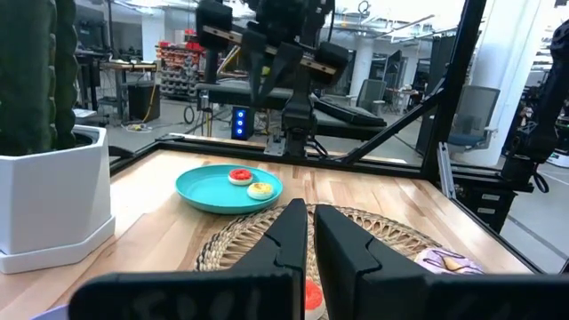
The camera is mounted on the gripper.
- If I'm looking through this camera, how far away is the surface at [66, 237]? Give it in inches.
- Approximately 11 in.
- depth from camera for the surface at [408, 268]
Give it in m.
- Its depth is about 0.06 m.
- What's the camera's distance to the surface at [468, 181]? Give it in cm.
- 72 cm.
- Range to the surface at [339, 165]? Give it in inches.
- Looks like 25 in.
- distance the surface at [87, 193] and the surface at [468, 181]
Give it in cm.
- 78 cm or so.
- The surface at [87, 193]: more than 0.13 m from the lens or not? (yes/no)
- Yes.
